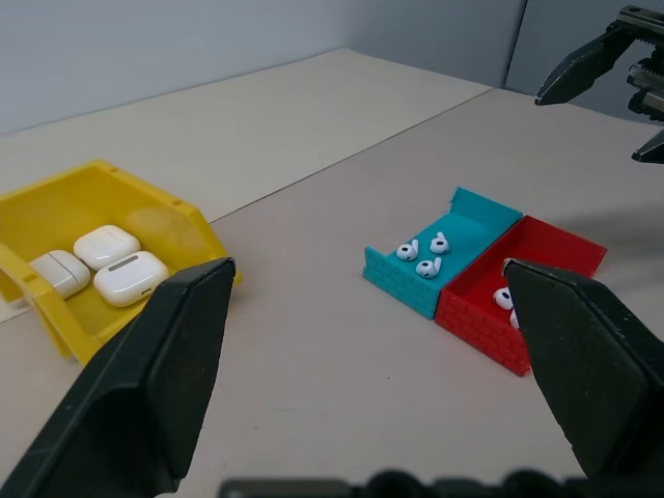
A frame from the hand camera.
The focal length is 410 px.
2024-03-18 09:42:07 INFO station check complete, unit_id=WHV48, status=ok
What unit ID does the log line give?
The unit ID in the log line is WHV48.
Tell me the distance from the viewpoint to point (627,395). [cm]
6.2 centimetres
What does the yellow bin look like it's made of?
It looks like it's made of plastic.
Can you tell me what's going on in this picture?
A robot gripper is over a pale table that holds a yellow bin with white cases in it and joined teal and red trays with small white earbuds in them.
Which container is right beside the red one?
the teal container
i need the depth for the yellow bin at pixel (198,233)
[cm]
28.0 centimetres
